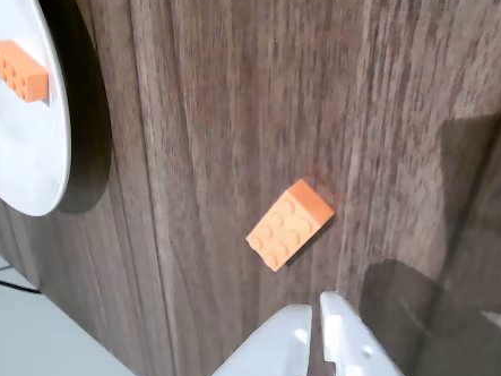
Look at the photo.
### For my lab report, what is the width of the orange lego block seen at (295,218)? Use a full sentence.
The span of the orange lego block seen at (295,218) from edge to edge is 0.6 in.

